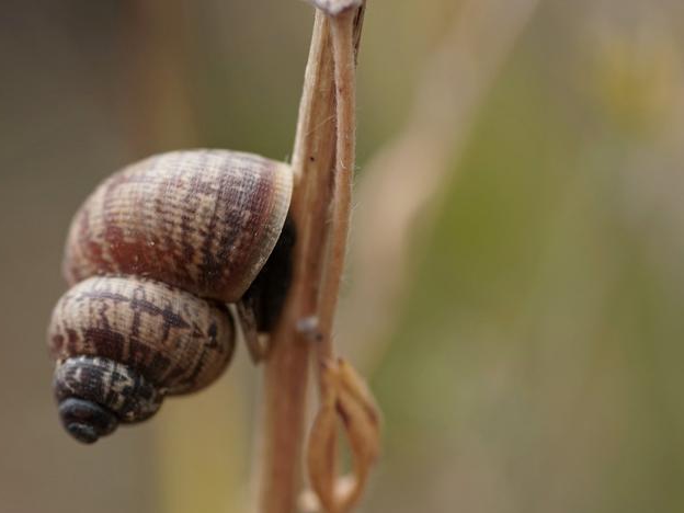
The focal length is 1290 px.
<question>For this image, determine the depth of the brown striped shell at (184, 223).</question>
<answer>5.3 cm</answer>
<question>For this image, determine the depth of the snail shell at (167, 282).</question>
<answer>5.5 cm</answer>
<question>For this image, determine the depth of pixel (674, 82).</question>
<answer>7.6 cm</answer>
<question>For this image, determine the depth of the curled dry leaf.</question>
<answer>5.7 cm</answer>
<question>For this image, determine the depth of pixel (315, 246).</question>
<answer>5.5 cm</answer>
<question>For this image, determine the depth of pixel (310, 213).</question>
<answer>5.5 cm</answer>
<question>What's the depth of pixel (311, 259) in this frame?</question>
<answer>5.5 cm</answer>
